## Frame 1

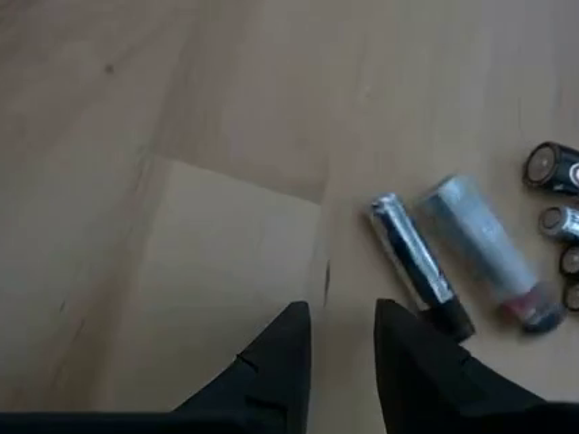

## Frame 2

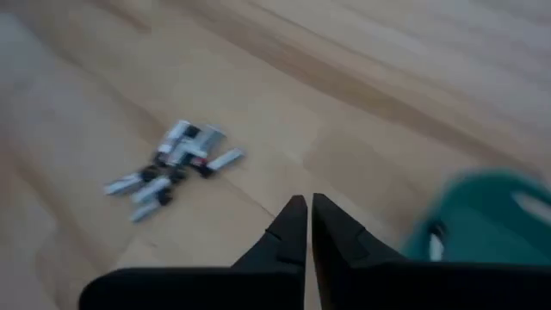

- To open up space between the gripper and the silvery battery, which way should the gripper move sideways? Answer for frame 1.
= left
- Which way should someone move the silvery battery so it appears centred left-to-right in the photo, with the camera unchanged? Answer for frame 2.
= right
